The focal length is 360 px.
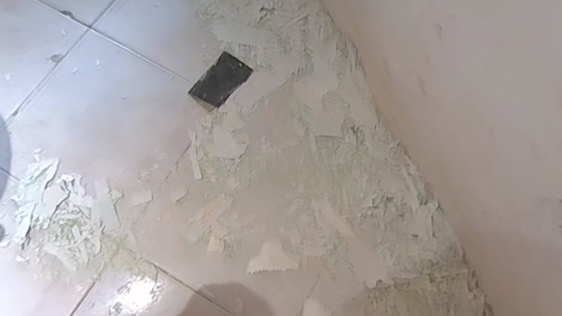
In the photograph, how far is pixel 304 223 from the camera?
0.598 meters

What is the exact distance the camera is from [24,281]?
0.558m

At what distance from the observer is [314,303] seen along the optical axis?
0.557 m

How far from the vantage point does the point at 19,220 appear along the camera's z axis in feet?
1.904

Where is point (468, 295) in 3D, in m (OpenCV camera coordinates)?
(0.287, 0.210, 0.553)

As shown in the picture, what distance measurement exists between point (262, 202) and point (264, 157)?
78mm

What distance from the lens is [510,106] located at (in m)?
0.384

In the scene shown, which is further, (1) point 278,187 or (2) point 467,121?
(1) point 278,187

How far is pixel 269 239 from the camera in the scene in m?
0.585

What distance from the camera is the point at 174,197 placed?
1.986ft

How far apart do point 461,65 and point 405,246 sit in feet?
0.959

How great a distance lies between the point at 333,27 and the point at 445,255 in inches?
17.90

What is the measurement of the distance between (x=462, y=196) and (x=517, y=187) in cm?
10.6

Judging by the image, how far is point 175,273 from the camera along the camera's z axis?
1.874 feet

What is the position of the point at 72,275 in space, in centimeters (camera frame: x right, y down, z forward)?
(-32.6, 18.3, 56.4)

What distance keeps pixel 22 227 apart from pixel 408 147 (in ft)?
2.111

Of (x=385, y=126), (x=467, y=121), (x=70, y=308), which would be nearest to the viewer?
(x=467, y=121)

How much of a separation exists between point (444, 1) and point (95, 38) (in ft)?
1.887

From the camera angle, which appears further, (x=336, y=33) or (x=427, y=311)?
(x=336, y=33)

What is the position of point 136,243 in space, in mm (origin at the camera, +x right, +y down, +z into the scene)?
(-234, 138, 583)

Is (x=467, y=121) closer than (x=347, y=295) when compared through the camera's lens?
Yes

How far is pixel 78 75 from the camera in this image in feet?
2.171

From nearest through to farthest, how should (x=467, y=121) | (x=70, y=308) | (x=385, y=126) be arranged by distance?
(x=467, y=121) → (x=70, y=308) → (x=385, y=126)
